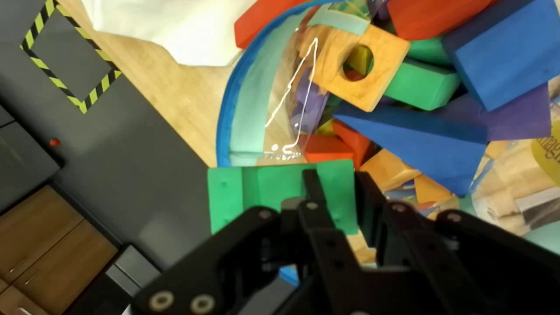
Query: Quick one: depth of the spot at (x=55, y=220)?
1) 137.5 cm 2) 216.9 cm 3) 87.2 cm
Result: 2) 216.9 cm
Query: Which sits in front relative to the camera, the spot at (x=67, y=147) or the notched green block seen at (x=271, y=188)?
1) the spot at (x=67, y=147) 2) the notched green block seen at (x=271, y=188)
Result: 2) the notched green block seen at (x=271, y=188)
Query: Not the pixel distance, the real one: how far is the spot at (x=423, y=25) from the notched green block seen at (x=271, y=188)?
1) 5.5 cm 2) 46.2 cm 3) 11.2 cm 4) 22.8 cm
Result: 4) 22.8 cm
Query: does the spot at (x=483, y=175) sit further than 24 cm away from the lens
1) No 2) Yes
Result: 2) Yes
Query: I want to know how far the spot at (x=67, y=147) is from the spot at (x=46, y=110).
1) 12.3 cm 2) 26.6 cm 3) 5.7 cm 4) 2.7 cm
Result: 2) 26.6 cm
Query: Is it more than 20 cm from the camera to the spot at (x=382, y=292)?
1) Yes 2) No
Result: 2) No
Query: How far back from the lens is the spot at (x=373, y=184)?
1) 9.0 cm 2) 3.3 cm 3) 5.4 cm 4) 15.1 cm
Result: 4) 15.1 cm
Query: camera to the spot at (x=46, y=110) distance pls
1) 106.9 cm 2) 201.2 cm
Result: 2) 201.2 cm
